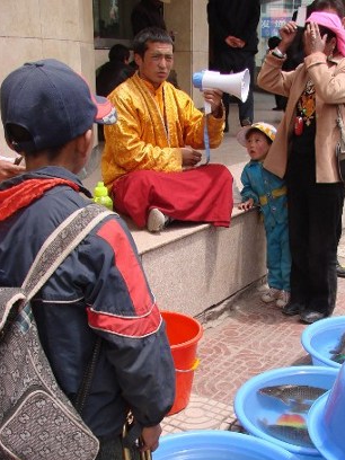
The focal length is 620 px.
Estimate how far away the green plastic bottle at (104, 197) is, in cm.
407.8
